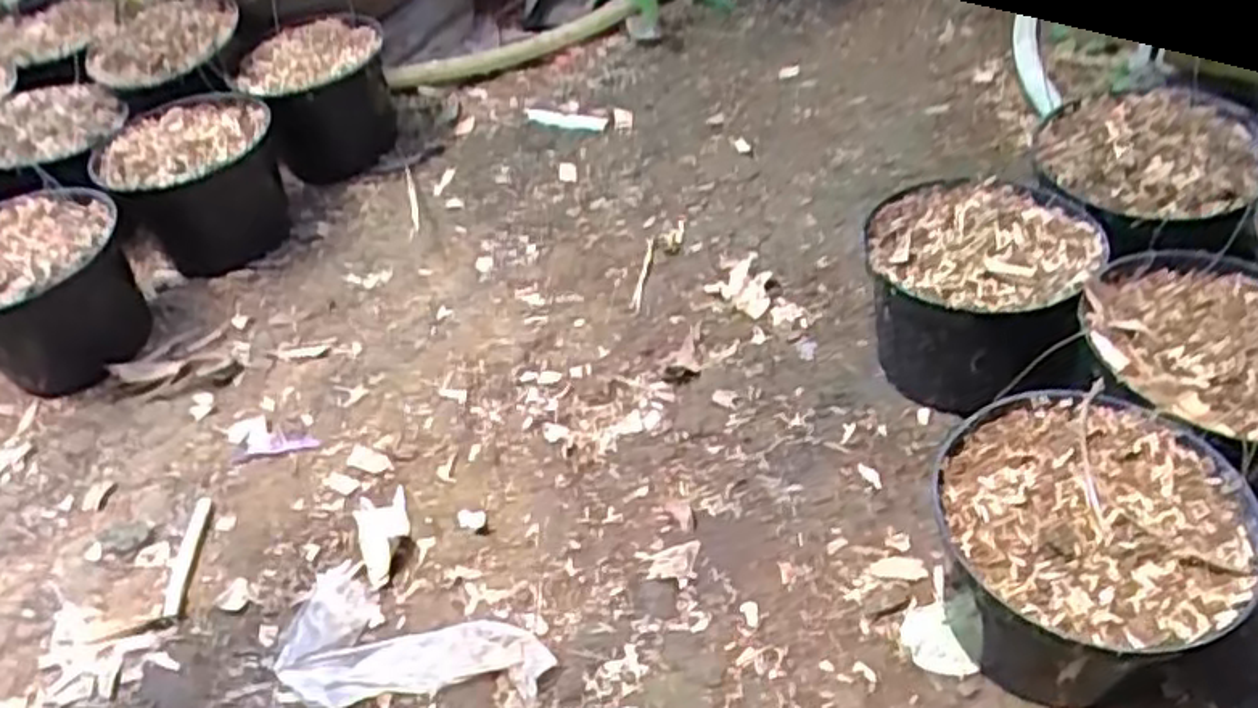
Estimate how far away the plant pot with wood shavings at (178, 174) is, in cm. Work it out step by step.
Endpoints: (89, 177), (281, 177)
Physical span ≈ 16.9 cm
Span in the image = 281 - 89 = 192 px
Focal length ≈ 950 px
Depth = focal length * physical span / span in the image = 950 * 16.9 / 192 = 83.6 cm
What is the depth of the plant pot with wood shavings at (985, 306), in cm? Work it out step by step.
Endpoints: (864, 251), (1110, 251)
Physical span ≈ 16.2 cm
Span in the image = 1110 - 864 = 246 px
Depth = focal length * physical span / span in the image = 950 * 16.2 / 246 = 62.6 cm
